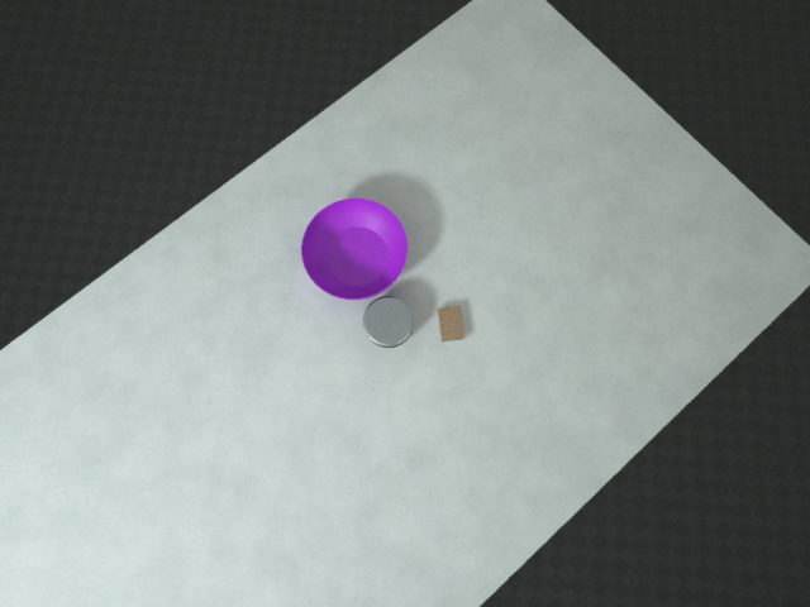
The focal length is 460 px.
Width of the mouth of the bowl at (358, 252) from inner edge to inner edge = 17.3 cm
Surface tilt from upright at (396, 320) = 90°
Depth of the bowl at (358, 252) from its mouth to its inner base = 4.5 cm
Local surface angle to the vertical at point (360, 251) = 90°
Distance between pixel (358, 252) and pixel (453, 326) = 21.2 cm
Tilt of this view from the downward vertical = 11°
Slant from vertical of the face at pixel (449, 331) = 90°
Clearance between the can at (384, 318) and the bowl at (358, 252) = 0.6 cm
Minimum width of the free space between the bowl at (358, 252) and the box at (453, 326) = 8.7 cm
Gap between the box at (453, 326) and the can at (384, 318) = 4.3 cm
